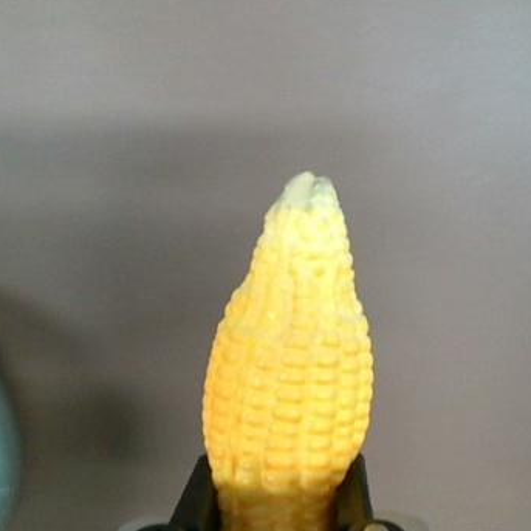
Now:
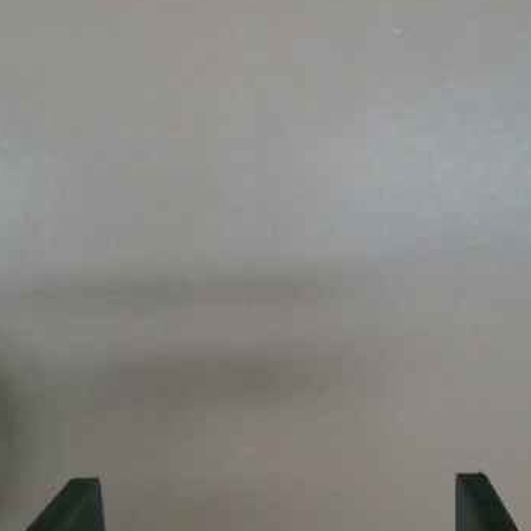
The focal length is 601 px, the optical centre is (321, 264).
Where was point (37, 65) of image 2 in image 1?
out of view
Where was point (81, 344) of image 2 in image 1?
hidden
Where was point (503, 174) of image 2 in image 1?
out of view
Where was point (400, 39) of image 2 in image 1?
out of view
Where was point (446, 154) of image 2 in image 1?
out of view
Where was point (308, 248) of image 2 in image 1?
out of view
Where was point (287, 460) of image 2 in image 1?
[514, 529]
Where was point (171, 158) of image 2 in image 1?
[395, 66]
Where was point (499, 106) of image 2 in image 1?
out of view
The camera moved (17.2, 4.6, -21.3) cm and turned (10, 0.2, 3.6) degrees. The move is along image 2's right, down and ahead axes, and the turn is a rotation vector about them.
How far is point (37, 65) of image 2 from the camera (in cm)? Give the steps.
Same point in image 1: out of view, so can't triangulate
Depth ≈ 54.9 cm
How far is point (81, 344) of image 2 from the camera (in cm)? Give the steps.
Same point in image 1: hidden, so can't triangulate
Depth ≈ 57.2 cm
